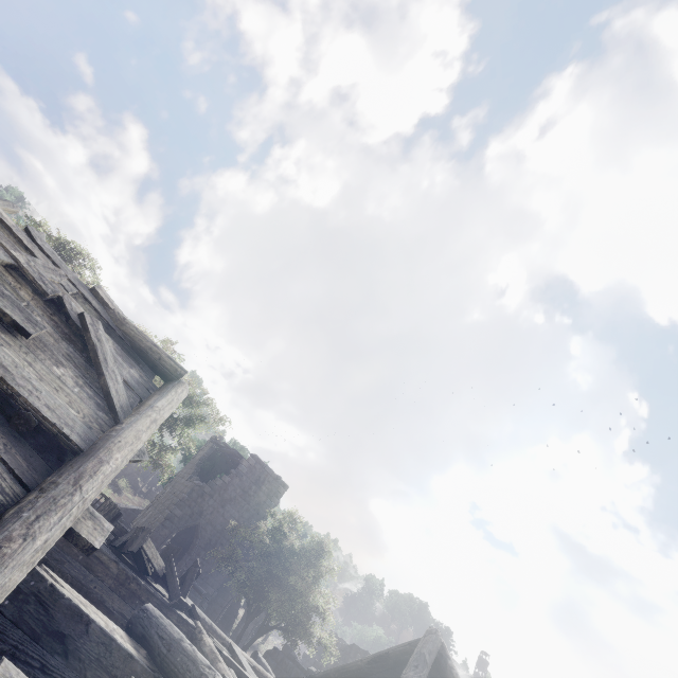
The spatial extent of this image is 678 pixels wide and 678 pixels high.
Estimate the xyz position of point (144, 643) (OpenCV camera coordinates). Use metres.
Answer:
(-2.58, 4.05, 4.50)

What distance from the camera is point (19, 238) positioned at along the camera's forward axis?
533 cm

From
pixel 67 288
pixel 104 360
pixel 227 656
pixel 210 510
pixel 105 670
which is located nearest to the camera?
pixel 105 670

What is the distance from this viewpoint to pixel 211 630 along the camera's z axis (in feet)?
31.7

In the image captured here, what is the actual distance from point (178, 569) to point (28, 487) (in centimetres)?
2360

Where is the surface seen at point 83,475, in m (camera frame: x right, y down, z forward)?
(-2.55, 1.36, 3.38)

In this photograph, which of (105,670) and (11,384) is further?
(105,670)

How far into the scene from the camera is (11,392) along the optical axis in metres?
3.40

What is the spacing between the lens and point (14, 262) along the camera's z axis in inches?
186

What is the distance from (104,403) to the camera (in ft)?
15.4

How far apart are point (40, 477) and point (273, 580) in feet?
58.1

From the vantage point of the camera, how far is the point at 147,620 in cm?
473

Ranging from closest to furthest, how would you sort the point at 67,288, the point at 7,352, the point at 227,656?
the point at 7,352 → the point at 67,288 → the point at 227,656

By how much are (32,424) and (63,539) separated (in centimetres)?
529

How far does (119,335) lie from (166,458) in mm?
14902

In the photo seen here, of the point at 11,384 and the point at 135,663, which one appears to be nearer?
the point at 11,384

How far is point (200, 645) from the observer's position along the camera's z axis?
7406mm

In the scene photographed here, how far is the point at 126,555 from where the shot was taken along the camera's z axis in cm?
838

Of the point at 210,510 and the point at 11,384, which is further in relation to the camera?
the point at 210,510

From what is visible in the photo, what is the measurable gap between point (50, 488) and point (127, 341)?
4043 millimetres

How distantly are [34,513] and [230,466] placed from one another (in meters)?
27.5

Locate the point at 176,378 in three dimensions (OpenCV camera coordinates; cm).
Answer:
(-325, 79, 677)

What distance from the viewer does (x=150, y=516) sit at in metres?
23.6
